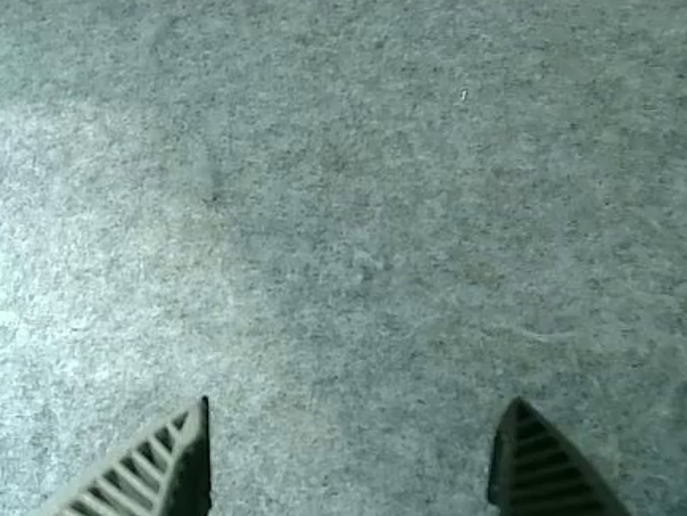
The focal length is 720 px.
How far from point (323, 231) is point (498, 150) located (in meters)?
0.078

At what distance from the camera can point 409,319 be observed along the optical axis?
274mm

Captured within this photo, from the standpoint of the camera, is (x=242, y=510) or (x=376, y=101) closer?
(x=242, y=510)

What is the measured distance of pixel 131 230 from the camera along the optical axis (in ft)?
1.048

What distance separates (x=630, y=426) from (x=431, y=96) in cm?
15.8

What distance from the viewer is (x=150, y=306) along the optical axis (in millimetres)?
298

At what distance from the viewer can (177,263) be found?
0.306 meters

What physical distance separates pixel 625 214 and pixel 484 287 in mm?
58

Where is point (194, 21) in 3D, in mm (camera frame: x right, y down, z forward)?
(-77, -122, 374)

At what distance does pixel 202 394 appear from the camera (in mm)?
274

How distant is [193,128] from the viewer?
13.42 inches

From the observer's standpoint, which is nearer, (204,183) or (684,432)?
(684,432)

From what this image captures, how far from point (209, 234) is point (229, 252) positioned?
0.014 meters

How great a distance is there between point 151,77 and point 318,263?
0.145m

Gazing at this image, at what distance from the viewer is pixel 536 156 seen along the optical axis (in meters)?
0.297

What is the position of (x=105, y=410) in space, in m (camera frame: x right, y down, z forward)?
(-0.095, 0.061, 0.279)

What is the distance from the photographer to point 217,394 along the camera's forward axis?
0.897 feet

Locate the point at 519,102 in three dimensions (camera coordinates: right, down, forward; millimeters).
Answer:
(72, -64, 310)

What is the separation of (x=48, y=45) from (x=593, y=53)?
276mm

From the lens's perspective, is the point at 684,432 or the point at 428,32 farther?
the point at 428,32

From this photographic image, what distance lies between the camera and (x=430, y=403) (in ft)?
0.843
